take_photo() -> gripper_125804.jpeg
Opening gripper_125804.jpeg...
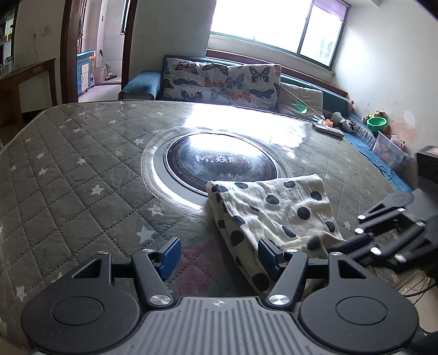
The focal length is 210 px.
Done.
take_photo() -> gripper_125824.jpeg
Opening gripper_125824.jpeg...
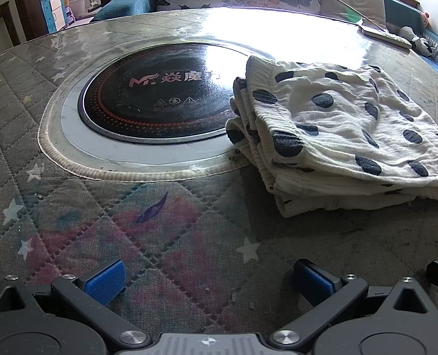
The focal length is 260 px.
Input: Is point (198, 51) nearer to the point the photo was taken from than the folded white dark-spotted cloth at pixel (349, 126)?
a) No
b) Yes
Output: a) No
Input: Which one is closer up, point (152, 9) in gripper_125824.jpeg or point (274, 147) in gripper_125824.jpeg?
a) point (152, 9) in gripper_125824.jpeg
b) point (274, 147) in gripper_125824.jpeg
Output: b) point (274, 147) in gripper_125824.jpeg
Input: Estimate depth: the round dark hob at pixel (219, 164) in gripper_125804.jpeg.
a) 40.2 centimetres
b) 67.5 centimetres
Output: a) 40.2 centimetres
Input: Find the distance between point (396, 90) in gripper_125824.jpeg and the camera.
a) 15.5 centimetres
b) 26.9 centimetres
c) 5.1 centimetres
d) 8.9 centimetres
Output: b) 26.9 centimetres
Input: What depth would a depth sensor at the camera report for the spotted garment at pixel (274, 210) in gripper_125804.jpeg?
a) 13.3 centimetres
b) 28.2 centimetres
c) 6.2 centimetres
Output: b) 28.2 centimetres
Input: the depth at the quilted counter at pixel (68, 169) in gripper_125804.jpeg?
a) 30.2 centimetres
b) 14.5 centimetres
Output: a) 30.2 centimetres
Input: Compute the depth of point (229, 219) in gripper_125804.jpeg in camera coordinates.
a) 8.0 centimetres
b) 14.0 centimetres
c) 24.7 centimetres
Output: c) 24.7 centimetres
